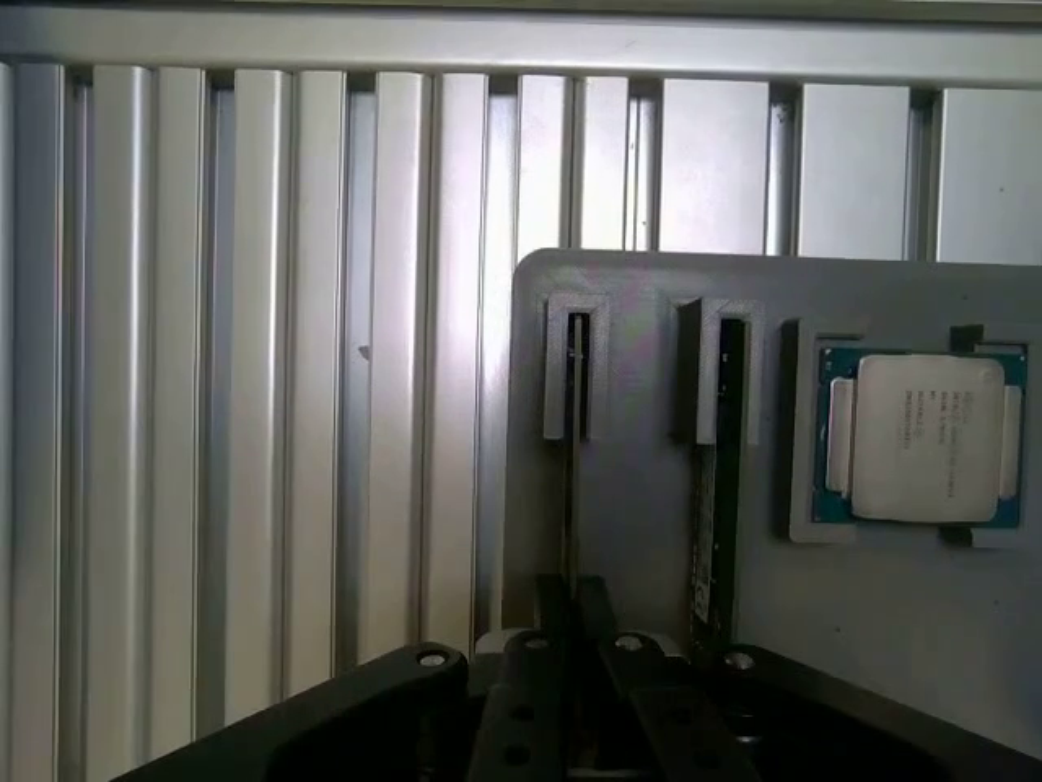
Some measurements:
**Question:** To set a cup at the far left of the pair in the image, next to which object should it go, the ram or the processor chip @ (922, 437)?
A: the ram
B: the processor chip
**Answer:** A: the ram

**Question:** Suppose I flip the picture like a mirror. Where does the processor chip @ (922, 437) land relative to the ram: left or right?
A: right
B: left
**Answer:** B: left

